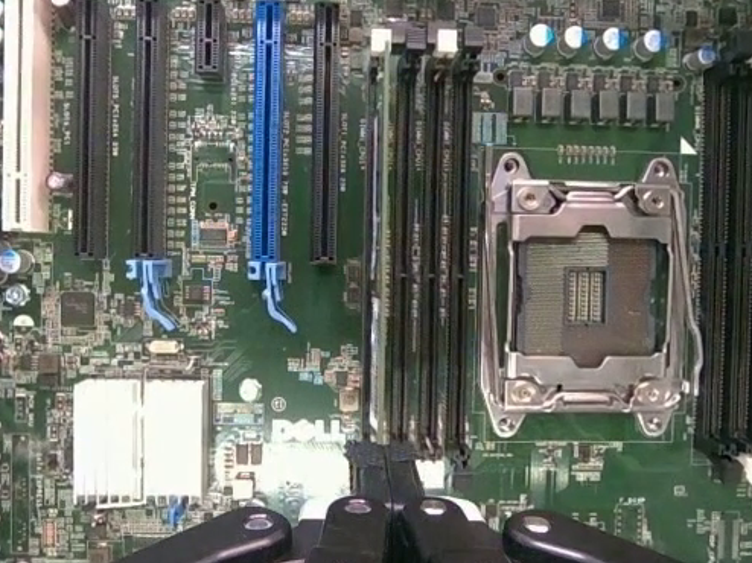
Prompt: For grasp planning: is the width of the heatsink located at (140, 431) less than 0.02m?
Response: No.

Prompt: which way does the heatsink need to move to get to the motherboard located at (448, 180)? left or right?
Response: Right.

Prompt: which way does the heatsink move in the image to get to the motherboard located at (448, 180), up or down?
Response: Up.

